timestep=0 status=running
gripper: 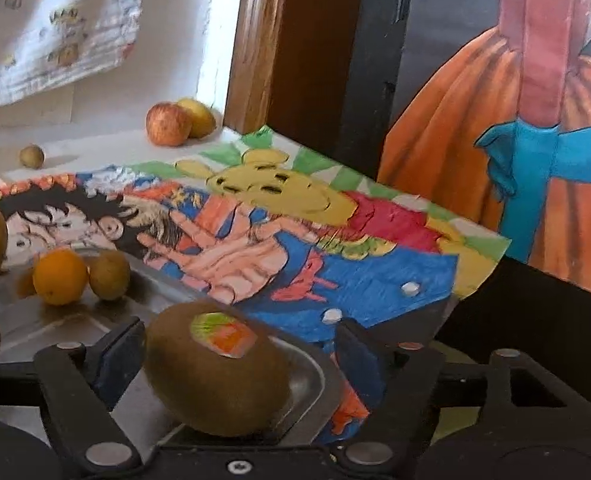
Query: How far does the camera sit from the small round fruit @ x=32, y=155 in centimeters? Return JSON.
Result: {"estimate_cm": 39.9}
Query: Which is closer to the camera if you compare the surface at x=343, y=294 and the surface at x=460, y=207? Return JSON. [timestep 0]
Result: {"estimate": "surface at x=343, y=294"}
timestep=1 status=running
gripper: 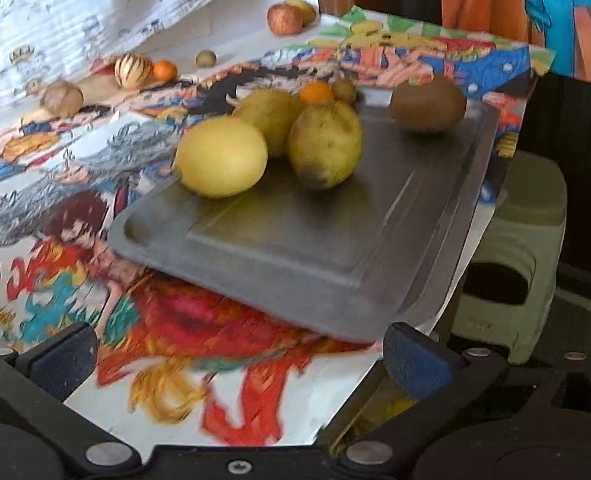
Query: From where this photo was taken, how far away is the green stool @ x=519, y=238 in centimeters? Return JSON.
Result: {"estimate_cm": 72.3}
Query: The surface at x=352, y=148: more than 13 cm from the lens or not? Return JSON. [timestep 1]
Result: {"estimate": true}
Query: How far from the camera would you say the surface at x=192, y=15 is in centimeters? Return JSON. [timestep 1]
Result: {"estimate_cm": 61.2}
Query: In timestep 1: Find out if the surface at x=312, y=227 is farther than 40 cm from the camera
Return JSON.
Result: {"estimate": false}
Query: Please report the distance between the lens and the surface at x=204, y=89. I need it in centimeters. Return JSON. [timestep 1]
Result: {"estimate_cm": 48.7}
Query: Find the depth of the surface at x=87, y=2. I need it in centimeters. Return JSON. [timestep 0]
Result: {"estimate_cm": 42.1}
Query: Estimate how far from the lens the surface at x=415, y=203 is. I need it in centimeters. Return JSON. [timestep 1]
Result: {"estimate_cm": 27.1}
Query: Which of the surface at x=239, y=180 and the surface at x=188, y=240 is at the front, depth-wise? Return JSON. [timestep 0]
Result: {"estimate": "surface at x=188, y=240"}
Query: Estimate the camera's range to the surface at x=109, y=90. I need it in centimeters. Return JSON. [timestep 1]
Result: {"estimate_cm": 52.8}
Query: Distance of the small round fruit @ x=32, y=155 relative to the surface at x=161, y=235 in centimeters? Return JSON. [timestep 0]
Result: {"estimate_cm": 20.1}
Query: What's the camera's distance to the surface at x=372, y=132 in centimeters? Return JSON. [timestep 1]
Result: {"estimate_cm": 35.7}
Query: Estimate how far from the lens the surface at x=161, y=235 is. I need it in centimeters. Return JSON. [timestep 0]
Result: {"estimate_cm": 33.0}
